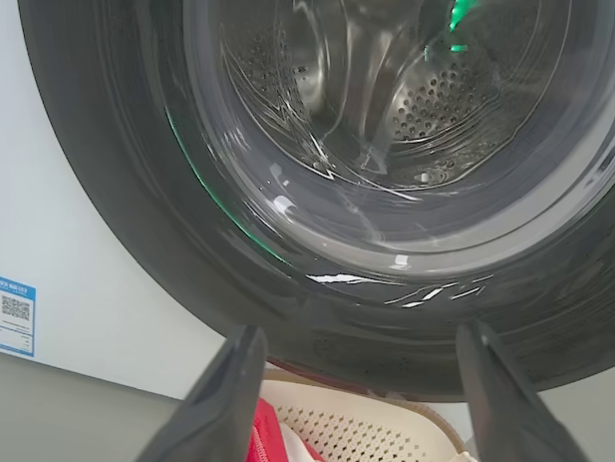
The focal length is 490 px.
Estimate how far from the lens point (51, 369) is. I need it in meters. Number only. 0.597
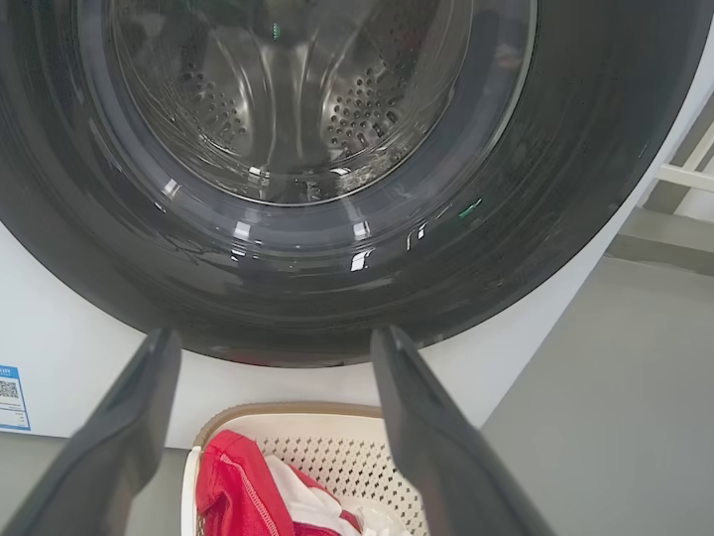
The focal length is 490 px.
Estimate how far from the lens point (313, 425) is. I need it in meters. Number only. 0.539
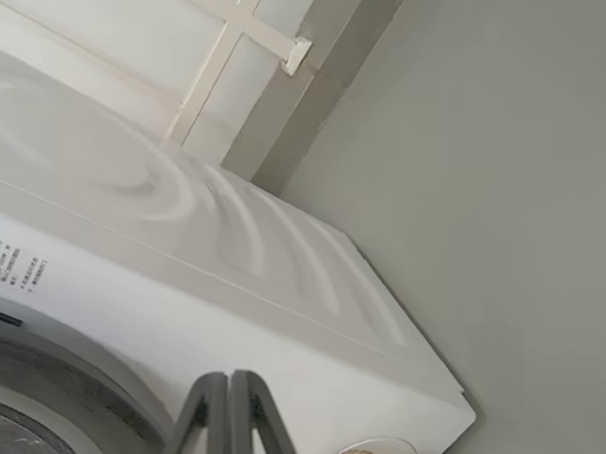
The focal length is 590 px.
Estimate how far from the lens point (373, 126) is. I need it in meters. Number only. 1.244
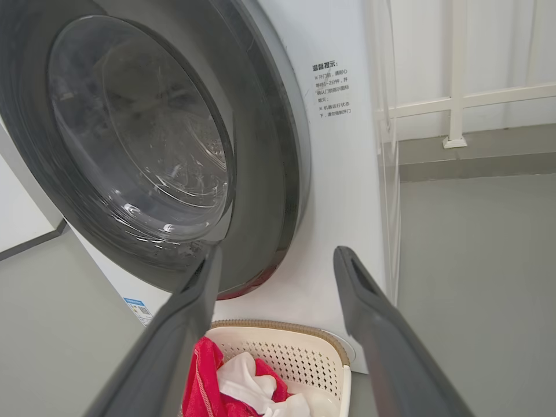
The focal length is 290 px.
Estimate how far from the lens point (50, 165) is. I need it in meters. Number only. 0.462
